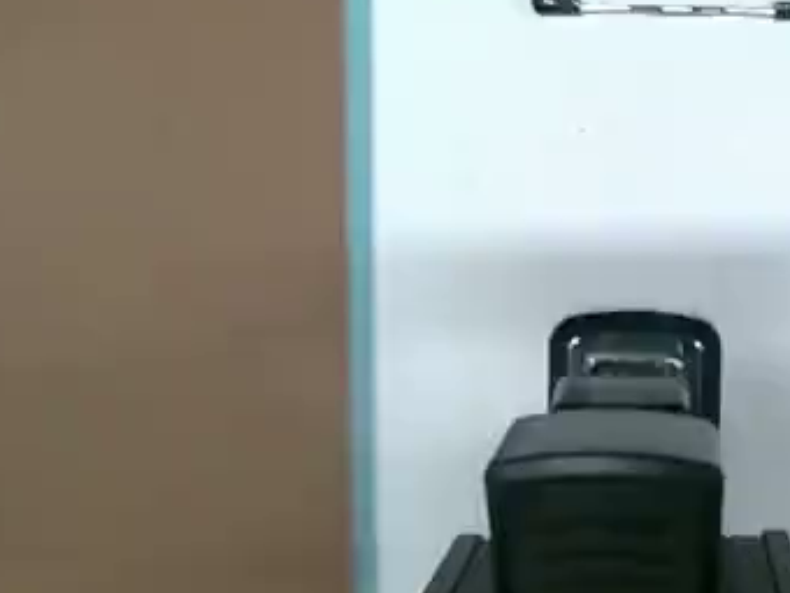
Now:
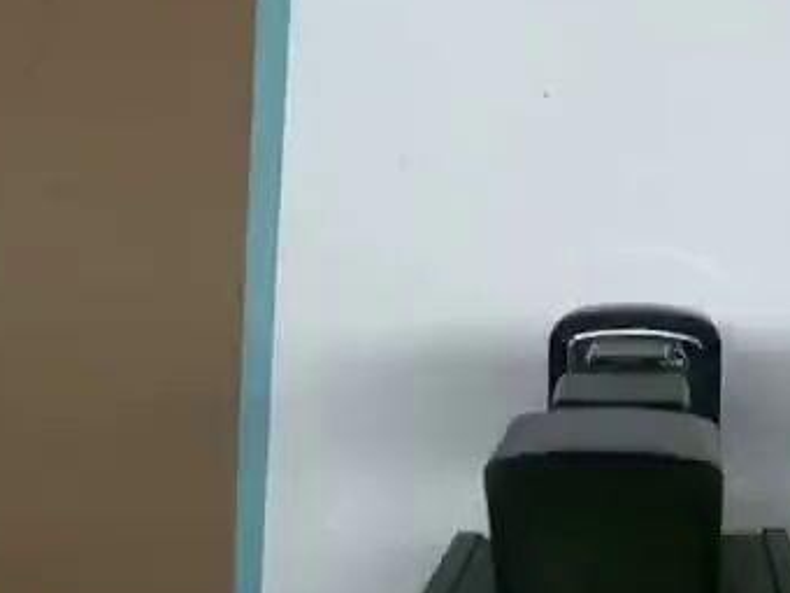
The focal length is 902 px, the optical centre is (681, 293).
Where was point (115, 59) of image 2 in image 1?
[231, 106]
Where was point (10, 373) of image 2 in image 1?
[167, 356]
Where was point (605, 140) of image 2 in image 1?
[628, 166]
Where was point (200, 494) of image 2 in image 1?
[324, 444]
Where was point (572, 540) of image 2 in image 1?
moved
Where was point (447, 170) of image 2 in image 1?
[505, 192]
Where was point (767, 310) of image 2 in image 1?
[756, 294]
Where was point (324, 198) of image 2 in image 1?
[408, 215]
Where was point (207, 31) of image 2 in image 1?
[306, 82]
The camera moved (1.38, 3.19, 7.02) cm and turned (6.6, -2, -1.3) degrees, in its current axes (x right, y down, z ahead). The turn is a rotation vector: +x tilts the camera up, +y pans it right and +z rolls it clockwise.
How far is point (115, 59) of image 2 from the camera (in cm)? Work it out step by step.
Same point in image 1: (231, 106)
Lens distortion: small
With the camera's turn undone = (231, 106) rotated by (-6.6, 2, 1.3) degrees = (280, 205)
Disparity in x = 280 − 115 = 165 px
Pixels from centre = 280 − 681 = -401 px
Depth = (focal length × move right − pixels from centre × move ahead) ÷ disparity = (902 × 1.38 − (-401) × 7.02) ÷ 165 = (1244.76 − (-2815.02)) ÷ 165 = 4059.78 ÷ 165 = 24.6 cm
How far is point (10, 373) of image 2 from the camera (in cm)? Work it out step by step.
Same point in image 1: (167, 356)
Lens distortion: too large to triangulate
Depth by eye ≈ 24.1 cm
